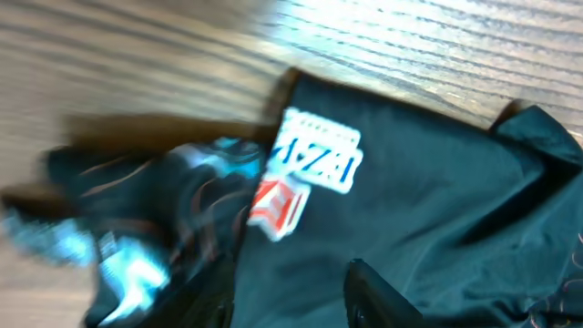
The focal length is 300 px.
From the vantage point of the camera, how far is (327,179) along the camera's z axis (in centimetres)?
13.1

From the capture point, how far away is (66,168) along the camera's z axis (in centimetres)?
12.0

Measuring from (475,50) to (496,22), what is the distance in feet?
0.04

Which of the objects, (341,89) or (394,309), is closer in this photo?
(394,309)

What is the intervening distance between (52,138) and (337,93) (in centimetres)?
11.9

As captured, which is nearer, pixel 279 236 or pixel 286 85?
pixel 286 85

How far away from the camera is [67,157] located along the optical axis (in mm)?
121

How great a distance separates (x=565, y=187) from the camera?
15.2 cm

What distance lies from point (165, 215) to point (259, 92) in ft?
0.22

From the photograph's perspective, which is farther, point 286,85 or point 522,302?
point 522,302

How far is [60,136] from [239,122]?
0.242 ft

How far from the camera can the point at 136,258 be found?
132 millimetres

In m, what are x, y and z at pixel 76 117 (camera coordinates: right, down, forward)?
(-0.087, -0.019, 0.118)

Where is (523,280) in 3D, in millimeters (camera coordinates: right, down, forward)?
(142, 71, 180)

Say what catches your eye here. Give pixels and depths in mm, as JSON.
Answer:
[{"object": "white label", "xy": [319, 150], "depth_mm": 125}, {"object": "small red tag", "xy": [278, 205], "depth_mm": 133}]

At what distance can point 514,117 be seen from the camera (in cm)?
13.7

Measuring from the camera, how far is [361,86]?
0.12 meters

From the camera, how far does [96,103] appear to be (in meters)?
0.12
